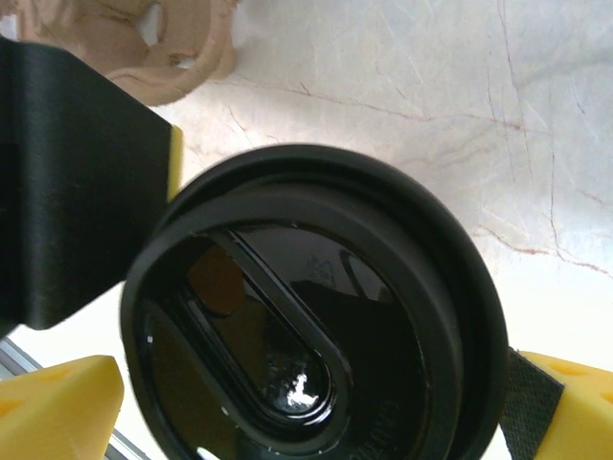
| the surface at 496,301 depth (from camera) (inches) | 2.8 |
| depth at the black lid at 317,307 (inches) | 2.8 |
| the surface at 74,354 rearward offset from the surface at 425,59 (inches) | 3.8 |
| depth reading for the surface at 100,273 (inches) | 3.5 |
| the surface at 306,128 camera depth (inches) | 7.5 |
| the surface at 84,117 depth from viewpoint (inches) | 3.1 |
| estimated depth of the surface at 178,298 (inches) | 3.1 |
